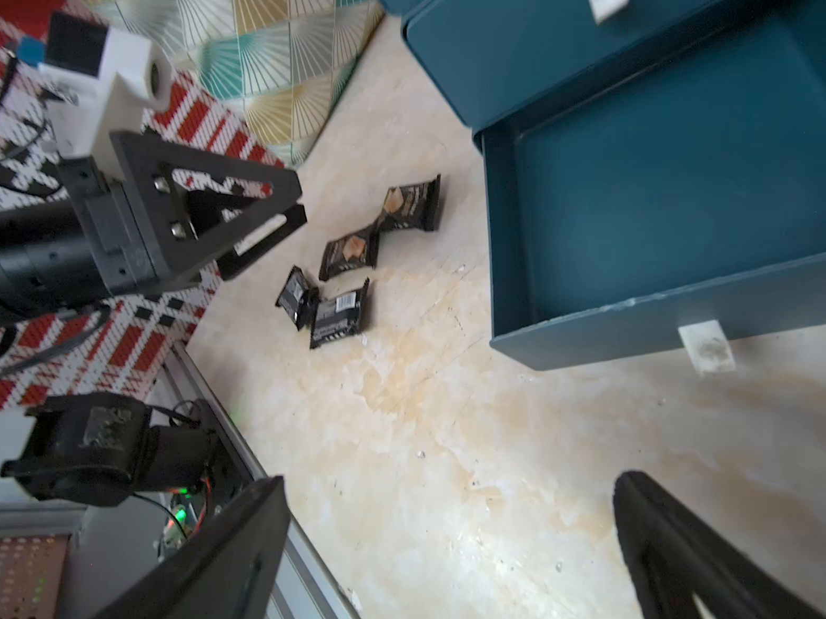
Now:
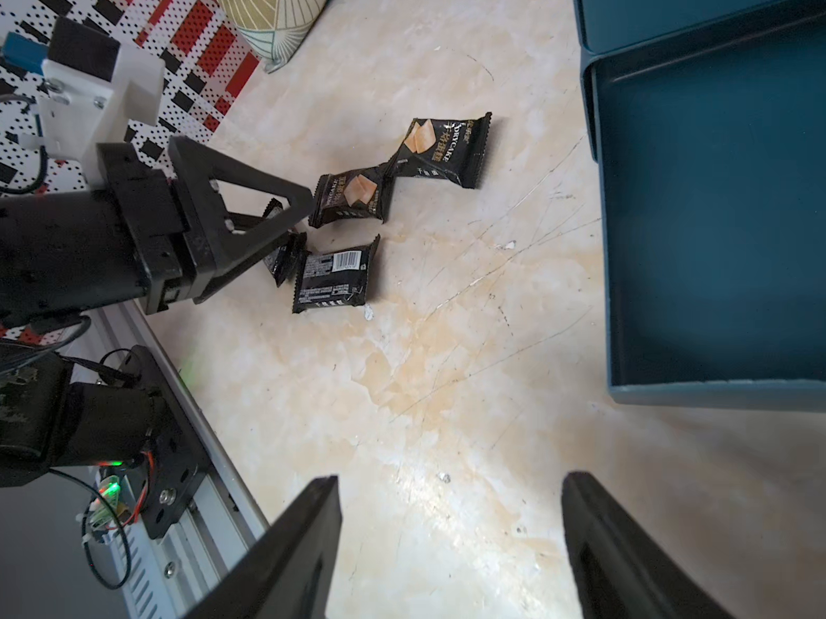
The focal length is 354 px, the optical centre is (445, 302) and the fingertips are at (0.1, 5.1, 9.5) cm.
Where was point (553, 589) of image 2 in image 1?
[500, 524]
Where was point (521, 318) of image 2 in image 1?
[470, 322]
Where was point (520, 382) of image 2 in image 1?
[471, 370]
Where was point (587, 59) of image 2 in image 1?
[473, 132]
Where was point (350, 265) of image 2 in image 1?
[348, 304]
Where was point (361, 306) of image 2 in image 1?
[359, 335]
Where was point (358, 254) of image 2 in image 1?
[354, 295]
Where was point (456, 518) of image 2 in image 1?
[429, 484]
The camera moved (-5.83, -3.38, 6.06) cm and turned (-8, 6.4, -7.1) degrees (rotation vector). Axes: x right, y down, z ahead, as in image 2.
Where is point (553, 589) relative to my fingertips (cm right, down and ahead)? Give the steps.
Same point in image 1: (500, 524)
Lens distortion: small
Without the rotation = (500, 524) rotated by (8, -6.4, 7.1) degrees = (435, 461)
Parallax in y = 461 - 589 = -128 px
Pixels from centre = 461 - 302 = 159 px
Depth = (focal length * move down - pixels from centre * move ahead) / parallax = (354 * (-3.38) - 159 * 6.06) / (-128) = (-1196.52 - 963.54) / (-128) = -2160.06 / (-128) = 16.9 cm
Right of the camera ~ 5.2 cm
Down from the camera ~ 12.8 cm
From the fingertips = (right, down, depth) - fingertips = (5.2, 12.8, 16.9) - (0.1, 5.1, 9.5) = (5.1, 7.7, 7.4) cm
Is that point where the fingertips would close? no
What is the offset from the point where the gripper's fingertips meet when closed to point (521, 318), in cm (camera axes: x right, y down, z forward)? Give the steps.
Same point in image 1: (470, 322)
Lens distortion: small
Without the rotation = (470, 322) rotated by (8, -6.4, 7.1) degrees = (431, 273)
Parallax in x = 431 - 521 = -90 px
Pixels from centre = 431 - 445 = -14 px
Depth = (focal length * move right - pixels from centre * move ahead) / parallax = (354 * (-5.83) - (-14) * 6.06) / (-90) = (-2063.82 - (-84.84)) / (-90) = -1978.98 / (-90) = 22.0 cm
Right of the camera = (x - centre x) * depth / focal length = (521 - 445) * 22.0 / 354 = 4.7 cm
Down from the camera = (y - centre y) * depth / focal length = (318 - 302) * 22.0 / 354 = 1.0 cm
From the fingertips = (right, down, depth) - fingertips = (4.7, 1.0, 22.0) - (0.1, 5.1, 9.5) = (4.6, -4.1, 12.5) cm
Is that point where the fingertips would close? no
